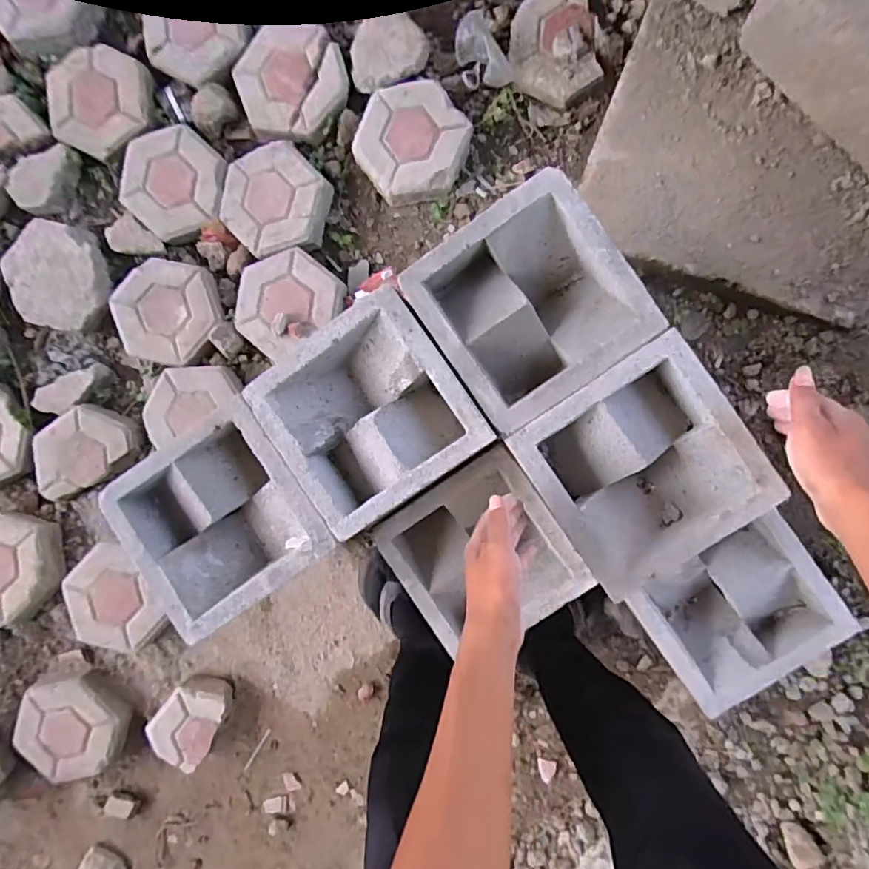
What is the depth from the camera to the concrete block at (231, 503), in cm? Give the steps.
Edges: (160, 448), (261, 600)
Actual span across the view ≈ 20.6 cm
Span in pixels = √((261 − 160)² + (600 − 448)²) = 182 px
Focal length ≈ 540 px
Depth = focal length × actual span / span in pixels = 540 × 20.6 / 182 = 61.1 cm
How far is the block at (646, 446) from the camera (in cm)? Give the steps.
Edges: (559, 526), (735, 410)
Actual span across the view ≈ 21.8 cm
Span in pixels = √((735 − 559)² + (526 − 410)²) = 211 px
Depth = focal length × actual span / span in pixels = 540 × 21.8 / 211 = 55.8 cm
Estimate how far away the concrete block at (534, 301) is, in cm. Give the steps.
Edges: (447, 357), (613, 242)
Actual span across the view ≈ 21.3 cm
Span in pixels = √((613 − 447)² + (357 − 242)²) = 202 px
Depth = focal length × actual span / span in pixels = 540 × 21.3 / 202 = 56.9 cm
